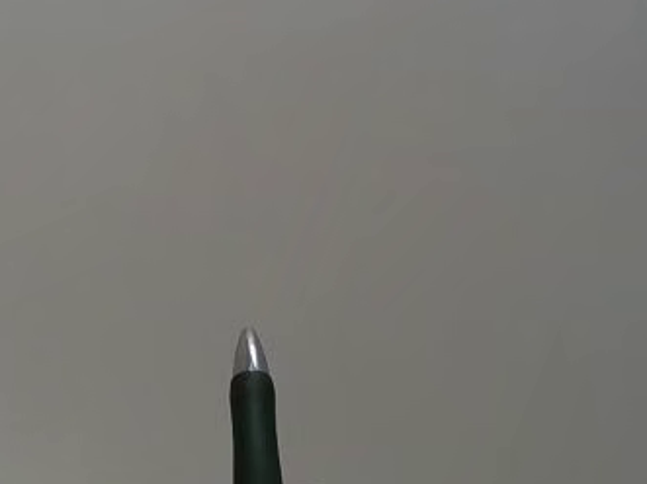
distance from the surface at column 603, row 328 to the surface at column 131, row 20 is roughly 24.8 centimetres
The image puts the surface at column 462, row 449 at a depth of 29.2 centimetres.
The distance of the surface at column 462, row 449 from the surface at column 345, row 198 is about 10.8 centimetres.
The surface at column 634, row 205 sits 26.4 centimetres from the camera.
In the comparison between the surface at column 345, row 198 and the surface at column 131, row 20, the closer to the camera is the surface at column 345, row 198.
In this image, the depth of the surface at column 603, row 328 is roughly 26.9 centimetres.
